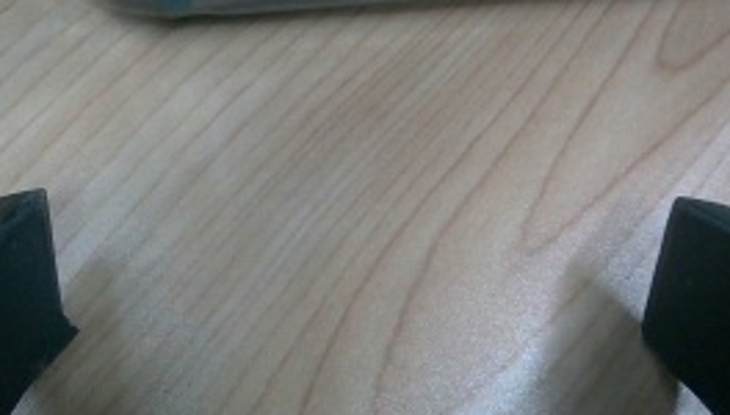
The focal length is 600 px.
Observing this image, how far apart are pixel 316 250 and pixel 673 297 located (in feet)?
0.17

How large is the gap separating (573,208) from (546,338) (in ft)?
0.08

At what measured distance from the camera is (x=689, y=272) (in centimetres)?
8.3

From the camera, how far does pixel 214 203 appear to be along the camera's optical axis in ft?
0.34

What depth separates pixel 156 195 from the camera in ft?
0.34

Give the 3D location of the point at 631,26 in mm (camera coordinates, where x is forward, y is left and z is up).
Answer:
(132, -56, 38)

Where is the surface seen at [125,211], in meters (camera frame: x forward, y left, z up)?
(0.102, 0.042, -0.001)

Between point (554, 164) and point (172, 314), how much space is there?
0.244ft

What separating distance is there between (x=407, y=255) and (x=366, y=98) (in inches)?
1.29

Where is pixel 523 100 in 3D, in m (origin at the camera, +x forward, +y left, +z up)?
(0.122, -0.031, 0.021)

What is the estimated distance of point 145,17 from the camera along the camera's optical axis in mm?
119

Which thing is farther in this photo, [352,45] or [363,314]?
[352,45]

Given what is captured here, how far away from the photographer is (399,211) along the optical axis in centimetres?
10.9

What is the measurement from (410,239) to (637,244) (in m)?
0.04

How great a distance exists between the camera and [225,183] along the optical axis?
10.7 cm

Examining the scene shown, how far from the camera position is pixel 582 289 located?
107 mm

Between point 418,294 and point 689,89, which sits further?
point 689,89

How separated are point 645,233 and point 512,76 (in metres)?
0.04

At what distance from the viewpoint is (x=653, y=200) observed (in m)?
0.12

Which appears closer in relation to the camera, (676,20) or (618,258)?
(618,258)

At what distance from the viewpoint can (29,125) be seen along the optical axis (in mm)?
106
